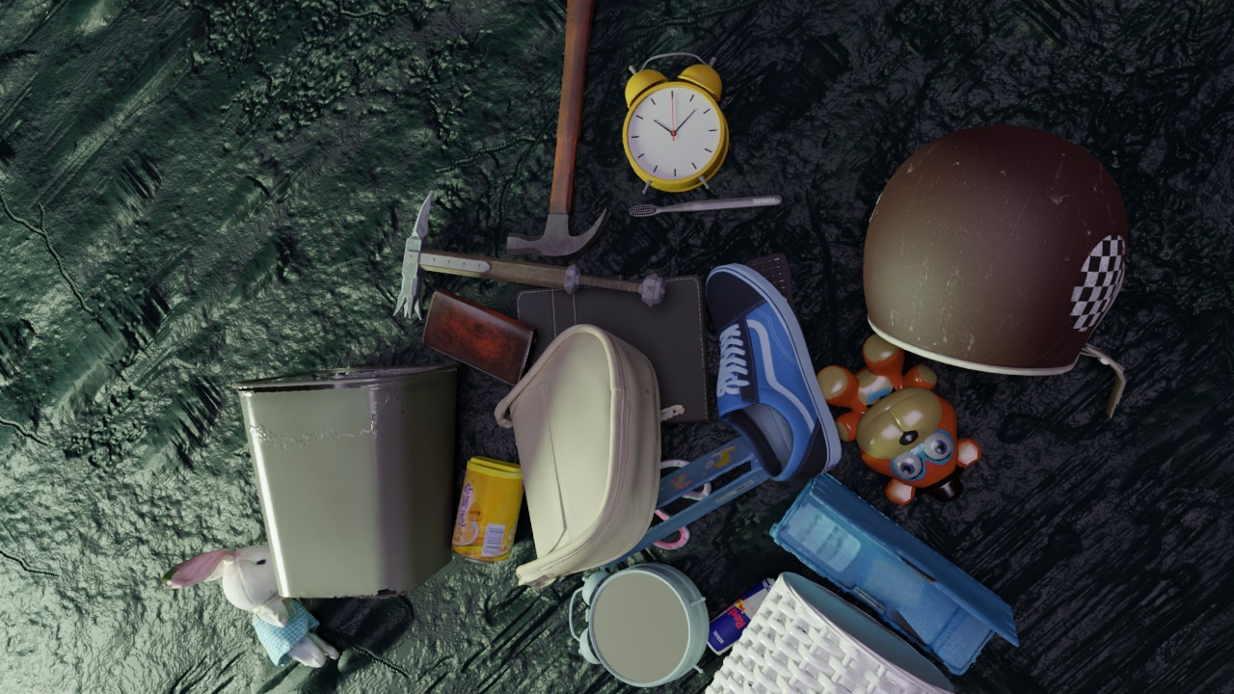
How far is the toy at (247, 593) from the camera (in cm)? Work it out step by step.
Edge pixels: (196, 555), (338, 659)
True span ~ 19.9 cm
Span in the image = sqrt((338 - 196)**2 + (659 - 555)**2) = 176 px
Focal length ~ 880 px
Depth = focal length * true span / span in the image = 880 * 19.9 / 176 = 99.5 cm
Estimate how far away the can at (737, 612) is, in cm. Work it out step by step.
Edge pixels: (772, 578), (708, 647)
True span ~ 9.8 cm
Span in the image = sqrt((772 - 708)**2 + (647 - 578)**2) = 94 px
Depth = focal length * true span / span in the image = 880 * 9.8 / 94 = 91.7 cm
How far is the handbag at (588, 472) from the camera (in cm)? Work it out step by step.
Edge pixels: (584, 325), (584, 571)
True span ~ 25.2 cm
Span in the image = 571 - 325 = 246 px
Depth = focal length * true span / span in the image = 880 * 25.2 / 246 = 90.1 cm
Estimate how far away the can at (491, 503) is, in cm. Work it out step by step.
Edge pixels: (499, 459), (477, 561)
True span ~ 11.3 cm
Span in the image = sqrt((499 - 477)**2 + (561 - 459)**2) = 104 px
Depth = focal length * true span / span in the image = 880 * 11.3 / 104 = 95.6 cm
